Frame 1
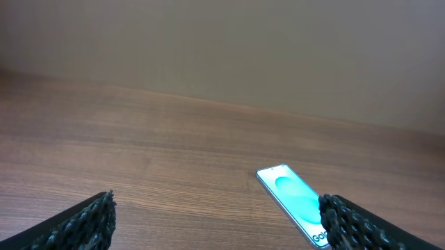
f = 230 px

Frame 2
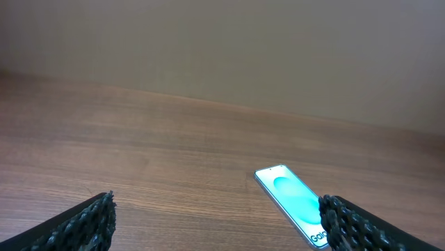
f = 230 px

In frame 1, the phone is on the right.
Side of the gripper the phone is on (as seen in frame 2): right
